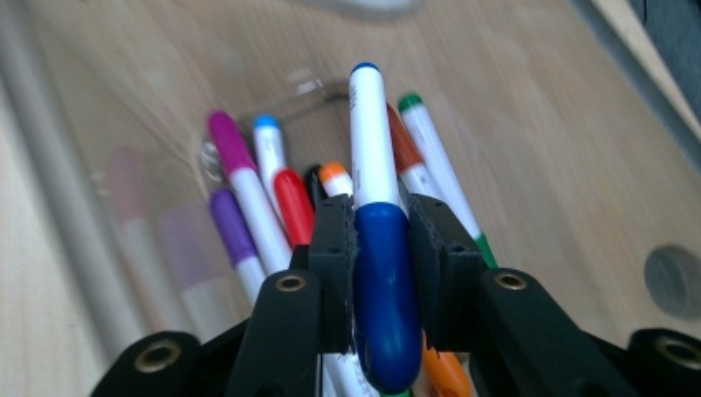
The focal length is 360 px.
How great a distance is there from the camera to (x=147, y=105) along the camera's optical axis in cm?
22.1

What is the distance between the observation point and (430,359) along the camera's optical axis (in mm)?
171

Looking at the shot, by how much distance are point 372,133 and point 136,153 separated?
0.15 meters

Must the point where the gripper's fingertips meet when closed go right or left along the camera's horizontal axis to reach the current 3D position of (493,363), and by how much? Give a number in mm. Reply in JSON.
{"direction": "right", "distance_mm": 17}

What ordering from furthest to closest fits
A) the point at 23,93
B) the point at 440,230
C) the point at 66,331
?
the point at 23,93, the point at 66,331, the point at 440,230

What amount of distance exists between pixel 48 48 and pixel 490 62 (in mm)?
294

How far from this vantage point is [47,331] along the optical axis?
183 millimetres

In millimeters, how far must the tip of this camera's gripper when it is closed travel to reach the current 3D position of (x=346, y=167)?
118

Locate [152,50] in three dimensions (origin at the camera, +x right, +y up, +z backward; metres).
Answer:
(-0.127, 0.096, -0.230)

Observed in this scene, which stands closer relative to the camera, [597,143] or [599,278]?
[599,278]

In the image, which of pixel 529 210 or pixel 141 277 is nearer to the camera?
pixel 141 277

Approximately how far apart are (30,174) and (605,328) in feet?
1.16

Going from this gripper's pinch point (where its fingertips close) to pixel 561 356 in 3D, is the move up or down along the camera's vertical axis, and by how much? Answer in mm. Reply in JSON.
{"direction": "down", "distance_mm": 16}

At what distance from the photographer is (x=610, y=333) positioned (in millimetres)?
224

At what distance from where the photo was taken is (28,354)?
180mm

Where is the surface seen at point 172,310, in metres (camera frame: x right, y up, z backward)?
(-0.096, -0.060, -0.193)

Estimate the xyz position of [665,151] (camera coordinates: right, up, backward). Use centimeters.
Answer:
(23.6, 3.5, -26.7)

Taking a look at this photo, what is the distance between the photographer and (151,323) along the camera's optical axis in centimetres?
19.0

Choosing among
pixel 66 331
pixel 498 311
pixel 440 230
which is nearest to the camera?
pixel 498 311

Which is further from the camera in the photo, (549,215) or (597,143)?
(597,143)

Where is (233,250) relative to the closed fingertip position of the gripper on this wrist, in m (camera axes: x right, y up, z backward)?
(-0.069, -0.021, -0.075)

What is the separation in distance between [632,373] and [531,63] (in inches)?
10.47

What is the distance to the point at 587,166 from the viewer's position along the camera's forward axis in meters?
0.25

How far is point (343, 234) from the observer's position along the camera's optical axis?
82 mm

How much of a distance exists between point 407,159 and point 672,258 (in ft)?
0.67

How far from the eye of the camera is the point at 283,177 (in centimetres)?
18.9

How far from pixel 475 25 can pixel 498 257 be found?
6.87 inches
